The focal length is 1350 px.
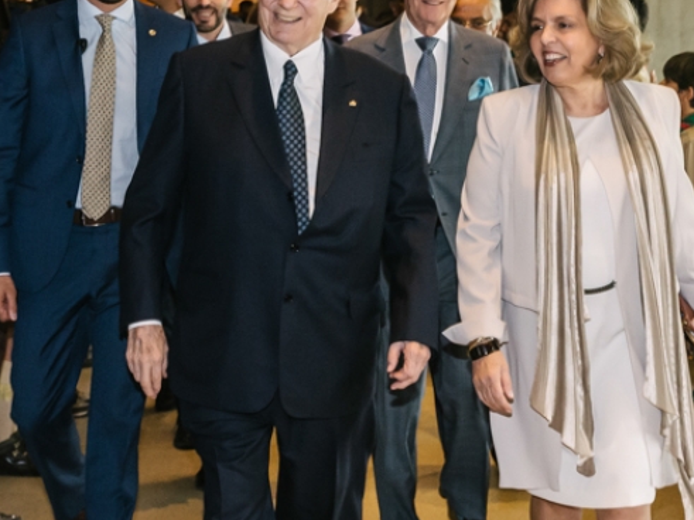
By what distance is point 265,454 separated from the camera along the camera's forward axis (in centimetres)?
311

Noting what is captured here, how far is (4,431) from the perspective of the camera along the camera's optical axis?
5.63 m

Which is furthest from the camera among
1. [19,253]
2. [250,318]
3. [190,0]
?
[190,0]

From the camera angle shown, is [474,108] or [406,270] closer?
[406,270]

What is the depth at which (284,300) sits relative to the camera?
2993 millimetres

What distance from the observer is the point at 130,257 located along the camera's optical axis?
3.05 m

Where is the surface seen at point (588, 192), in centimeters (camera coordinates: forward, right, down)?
(314, 56, -16)

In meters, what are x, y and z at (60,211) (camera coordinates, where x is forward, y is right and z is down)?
(3.70, -0.79, -0.13)

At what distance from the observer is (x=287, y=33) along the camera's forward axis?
3.04 metres

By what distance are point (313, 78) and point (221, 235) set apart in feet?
1.39

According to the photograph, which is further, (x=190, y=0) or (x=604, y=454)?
(x=190, y=0)

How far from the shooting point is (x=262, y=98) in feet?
9.97

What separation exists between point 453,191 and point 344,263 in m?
1.34

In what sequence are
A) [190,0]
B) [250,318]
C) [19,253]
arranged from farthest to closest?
[190,0]
[19,253]
[250,318]

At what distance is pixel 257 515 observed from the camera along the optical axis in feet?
10.0

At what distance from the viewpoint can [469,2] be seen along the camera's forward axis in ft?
19.9

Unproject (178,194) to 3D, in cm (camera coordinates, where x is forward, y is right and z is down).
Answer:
(311, -39, -15)

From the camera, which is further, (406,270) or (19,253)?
(19,253)

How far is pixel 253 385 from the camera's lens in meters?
2.98

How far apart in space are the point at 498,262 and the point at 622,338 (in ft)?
1.13

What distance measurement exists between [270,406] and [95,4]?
4.48 feet

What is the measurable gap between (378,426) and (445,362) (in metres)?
0.30

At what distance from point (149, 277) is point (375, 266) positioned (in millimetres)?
521
